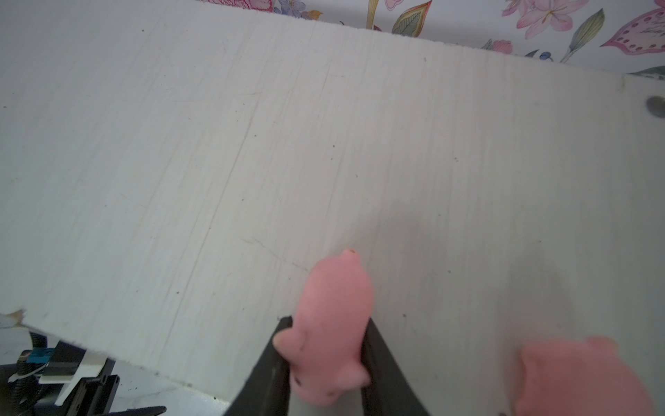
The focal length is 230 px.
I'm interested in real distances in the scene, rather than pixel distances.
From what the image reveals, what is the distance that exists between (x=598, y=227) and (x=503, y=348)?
0.236 feet

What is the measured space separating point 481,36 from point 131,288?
477 millimetres

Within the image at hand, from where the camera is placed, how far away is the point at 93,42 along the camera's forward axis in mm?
155

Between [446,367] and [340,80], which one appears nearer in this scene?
[446,367]

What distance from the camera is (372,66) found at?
0.142 m

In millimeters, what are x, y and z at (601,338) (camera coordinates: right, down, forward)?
(93, 45, 78)

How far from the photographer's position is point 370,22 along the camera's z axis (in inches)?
15.17

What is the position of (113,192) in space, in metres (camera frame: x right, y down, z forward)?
(-0.110, -0.002, 0.122)

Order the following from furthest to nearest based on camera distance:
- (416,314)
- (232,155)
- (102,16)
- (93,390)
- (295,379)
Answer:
(93,390) → (102,16) → (232,155) → (416,314) → (295,379)

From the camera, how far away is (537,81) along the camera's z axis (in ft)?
0.440

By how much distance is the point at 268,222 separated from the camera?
0.115 m

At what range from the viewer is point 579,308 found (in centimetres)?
9.9

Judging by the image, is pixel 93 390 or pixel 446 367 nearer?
pixel 446 367

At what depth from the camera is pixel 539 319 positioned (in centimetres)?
9.8

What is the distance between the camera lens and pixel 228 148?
128 mm

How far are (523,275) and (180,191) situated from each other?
16.9 cm

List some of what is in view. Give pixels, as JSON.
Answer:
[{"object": "pale pink pig", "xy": [334, 306]}]

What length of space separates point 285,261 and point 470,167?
10.3 cm
